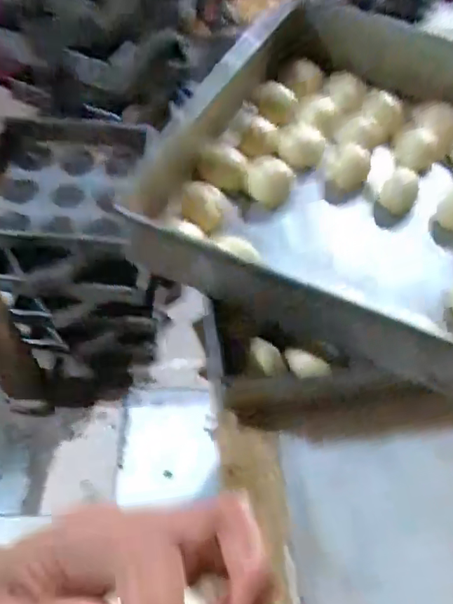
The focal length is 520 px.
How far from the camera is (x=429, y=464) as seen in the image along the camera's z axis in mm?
511

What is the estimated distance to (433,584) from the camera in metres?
0.445

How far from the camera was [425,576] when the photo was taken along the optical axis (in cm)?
45.2

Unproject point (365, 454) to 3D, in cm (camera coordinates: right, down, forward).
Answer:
(14.5, 16.0, 52.8)

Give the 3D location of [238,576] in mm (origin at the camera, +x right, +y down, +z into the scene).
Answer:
(4, 91, 159)

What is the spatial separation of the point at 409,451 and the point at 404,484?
0.116 feet

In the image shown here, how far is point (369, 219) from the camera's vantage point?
1.991 ft

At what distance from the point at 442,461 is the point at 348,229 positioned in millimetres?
262

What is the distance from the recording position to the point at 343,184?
636 mm

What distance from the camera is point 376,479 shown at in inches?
20.28

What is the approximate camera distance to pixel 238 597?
0.508ft

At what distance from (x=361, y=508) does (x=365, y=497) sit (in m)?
0.012

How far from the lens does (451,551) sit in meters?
0.461

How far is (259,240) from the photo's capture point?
0.569 metres

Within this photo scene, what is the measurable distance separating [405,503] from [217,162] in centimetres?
42.3

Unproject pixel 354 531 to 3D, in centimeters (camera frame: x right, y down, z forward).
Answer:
(12.9, 23.0, 49.2)
